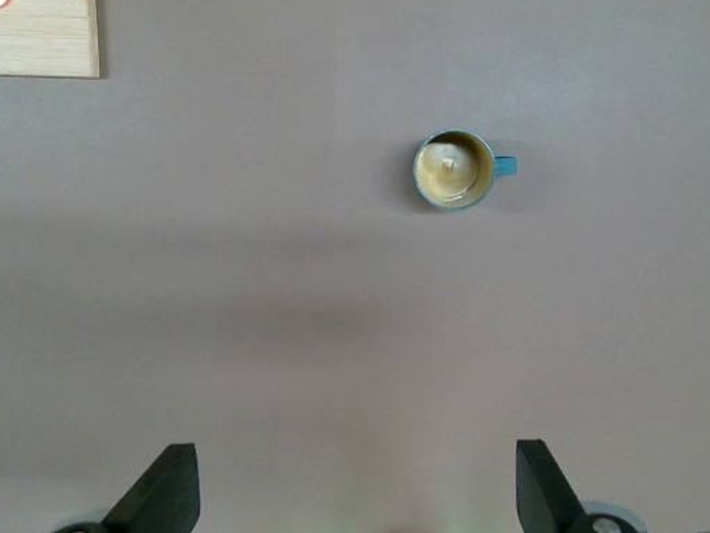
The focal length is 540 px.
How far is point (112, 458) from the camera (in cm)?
72.9
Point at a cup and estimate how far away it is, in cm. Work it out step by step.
Pixel: (456, 168)
Edge pixels: (422, 194), (486, 144)
Apparent size = sqrt((486 - 422)^2 + (194 - 144)^2) = 81 px
Physical size ≈ 9.2 cm
Depth = focal length * physical size / apparent size = 540 * 9.2 / 81 = 61.3 cm
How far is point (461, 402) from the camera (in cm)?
68.9
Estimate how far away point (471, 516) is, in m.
0.719
